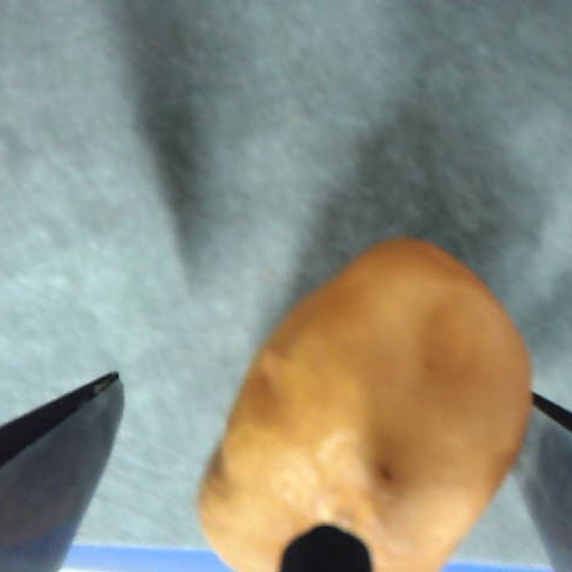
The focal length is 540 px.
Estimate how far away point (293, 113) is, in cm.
12.7
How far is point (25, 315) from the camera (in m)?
0.178
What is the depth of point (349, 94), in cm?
12.2
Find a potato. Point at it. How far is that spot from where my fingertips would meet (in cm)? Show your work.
Where the fingertips would meet: at (318, 387), depth ≈ 13.4 cm
Potato: at (375, 411), depth ≈ 9.3 cm
Forward = object depth − fingertip depth = 9.3 − 13.4 = -4.1 cm
Right of the fingertips ≈ 1.0 cm
Down from the fingertips ≈ -0.4 cm
Straight-line distance = √(forward² + right² + down²) = √((-4.1)² + 1.0² + (-0.4)²) = 4.2 cm
